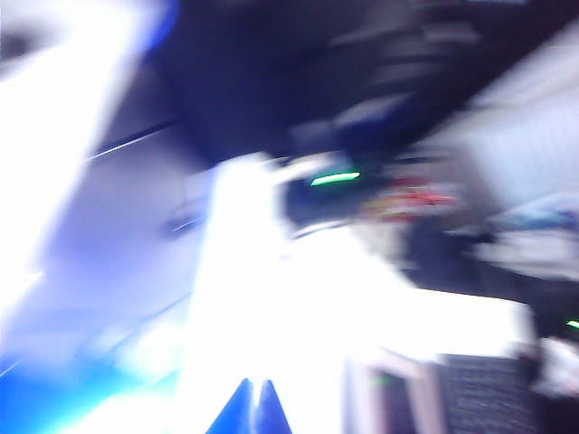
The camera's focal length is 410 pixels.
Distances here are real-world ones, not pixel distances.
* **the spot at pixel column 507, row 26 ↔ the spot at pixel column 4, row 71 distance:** 0.328 m
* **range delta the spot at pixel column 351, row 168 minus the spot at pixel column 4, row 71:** 0.113 m
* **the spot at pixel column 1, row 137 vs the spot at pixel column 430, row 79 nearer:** the spot at pixel column 1, row 137
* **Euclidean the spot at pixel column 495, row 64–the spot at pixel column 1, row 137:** 0.323 m
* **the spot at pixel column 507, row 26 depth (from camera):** 0.276 m
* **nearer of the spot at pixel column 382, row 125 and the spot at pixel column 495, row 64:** the spot at pixel column 495, row 64
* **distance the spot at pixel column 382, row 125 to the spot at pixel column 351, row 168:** 0.047 m
